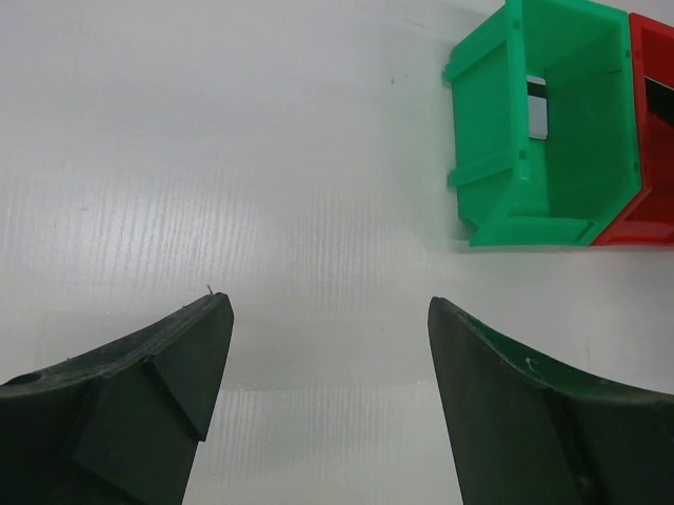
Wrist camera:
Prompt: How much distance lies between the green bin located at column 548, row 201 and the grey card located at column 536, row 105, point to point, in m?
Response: 0.087 m

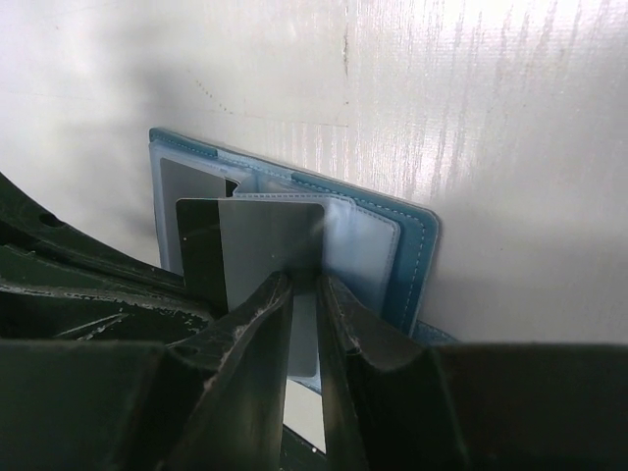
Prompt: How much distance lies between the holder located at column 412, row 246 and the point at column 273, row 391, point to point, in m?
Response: 0.063 m

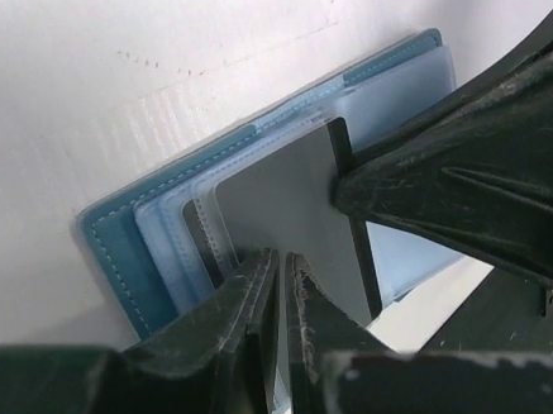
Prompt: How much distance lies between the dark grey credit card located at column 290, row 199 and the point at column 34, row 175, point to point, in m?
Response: 0.076 m

